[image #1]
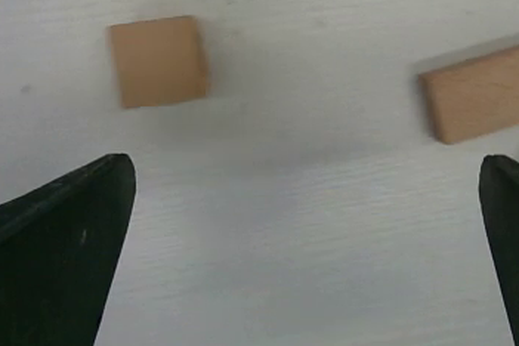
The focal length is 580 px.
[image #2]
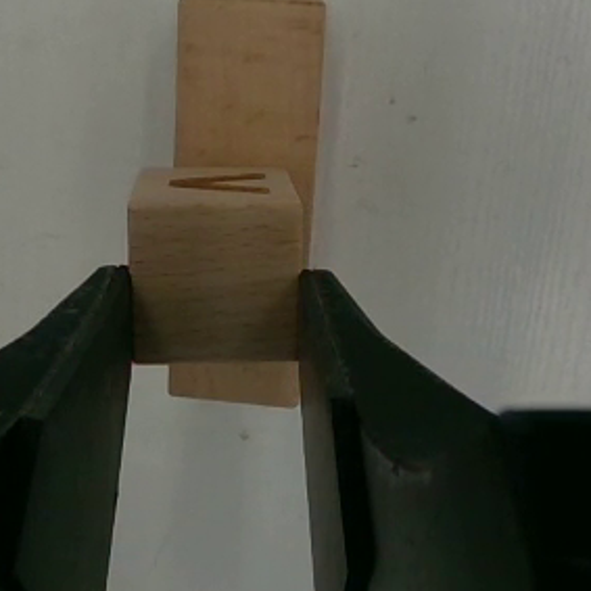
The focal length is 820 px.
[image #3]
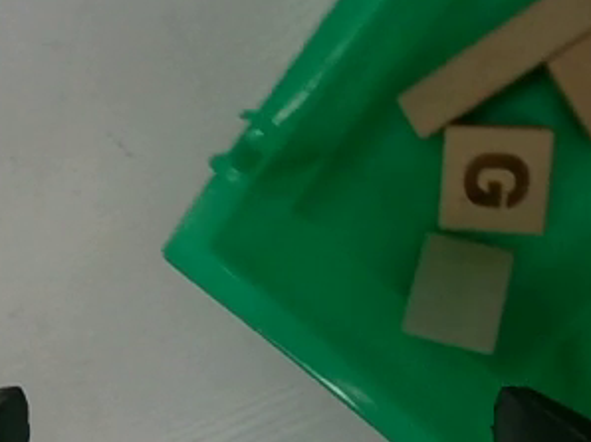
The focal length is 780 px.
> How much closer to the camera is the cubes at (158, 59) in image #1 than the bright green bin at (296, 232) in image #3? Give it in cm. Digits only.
5.1
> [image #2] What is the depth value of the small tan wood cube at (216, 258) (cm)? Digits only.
14.6
